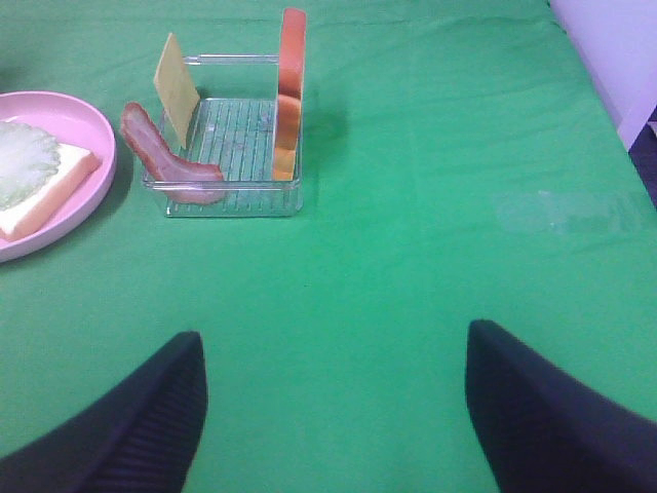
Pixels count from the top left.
Q1. left or right of the gripper, the bacon seen at (165, 166)?
A1. Left.

Q2. Looking at the image, how far left or right of the fingertips is the white bread slice seen at (22, 220)?
A2. Left by 25.0cm.

Q3. would 40cm of forward travel leave the gripper short of the white bread slice seen at (22, 220)
A3. No.

Q4. What advance is still needed to bring the fingertips level with the bacon seen at (165, 166)?
A4. 33.8cm.

